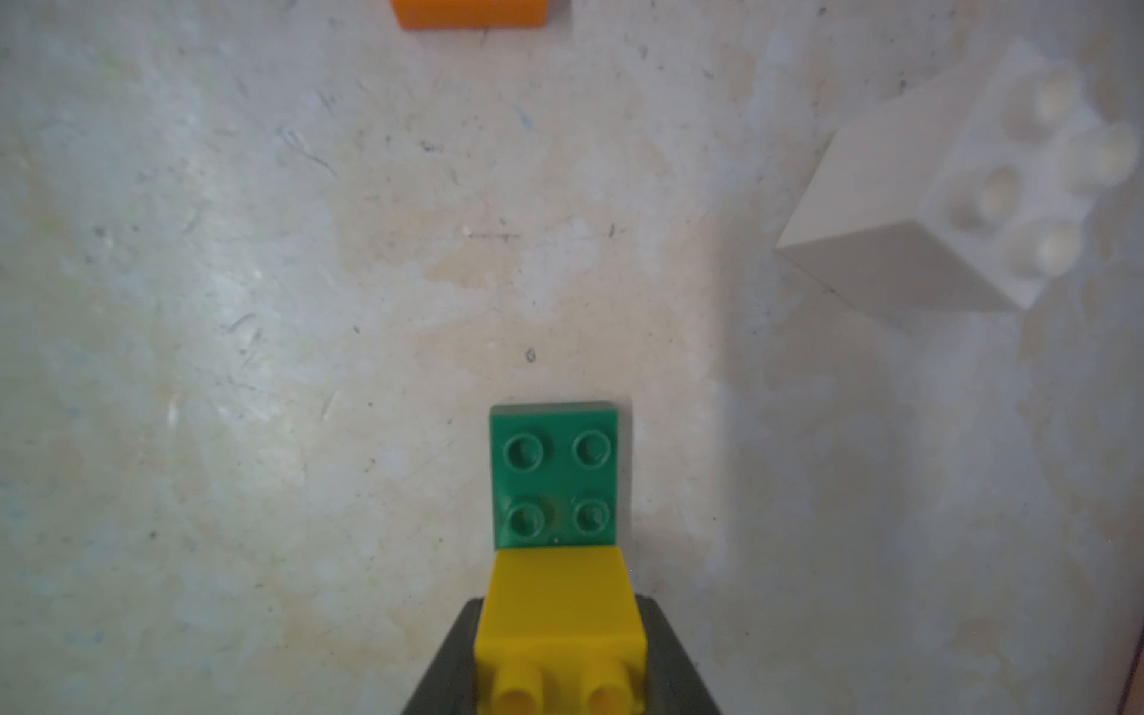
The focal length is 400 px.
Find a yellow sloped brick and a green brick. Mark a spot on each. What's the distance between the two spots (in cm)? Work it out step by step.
Yellow sloped brick: pixel (560, 613), depth ≈ 7.7 cm
Green brick: pixel (555, 473), depth ≈ 9.5 cm
Gap across the image ≈ 2.1 cm
Depth gap = 9.5 − 7.7 = 1.8 cm
Total distance = √(gap across the image² + depth gap²) = √(2.1² + 1.8²) = 2.8 cm
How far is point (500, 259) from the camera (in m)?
0.096
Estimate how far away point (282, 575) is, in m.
0.104
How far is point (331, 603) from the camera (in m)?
0.106
